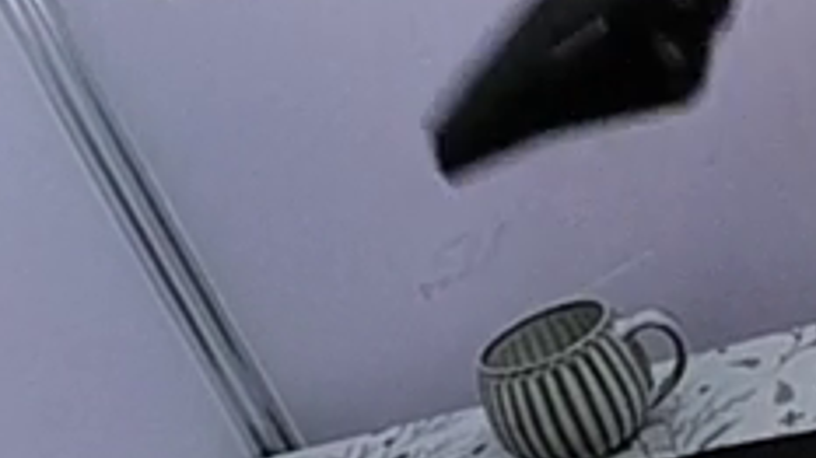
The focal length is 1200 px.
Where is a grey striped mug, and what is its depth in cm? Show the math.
Location: (572, 386)
Edge pixels: (492, 425), (680, 331)
Apparent span = sqrt((680 - 492)**2 + (425 - 331)**2) = 210 px
Physical span ~ 12.7 cm
Depth = focal length * physical span / apparent span = 1200 * 12.7 / 210 = 72.6 cm
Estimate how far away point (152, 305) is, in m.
1.00
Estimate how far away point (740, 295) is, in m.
0.80
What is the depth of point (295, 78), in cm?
88.0
